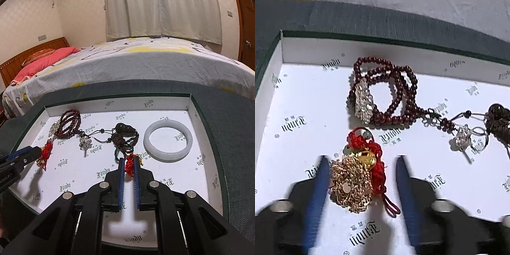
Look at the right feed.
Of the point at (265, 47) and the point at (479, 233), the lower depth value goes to the point at (479, 233).
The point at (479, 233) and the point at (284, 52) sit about 20.1 cm from each other.
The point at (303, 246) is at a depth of 6.7 cm.
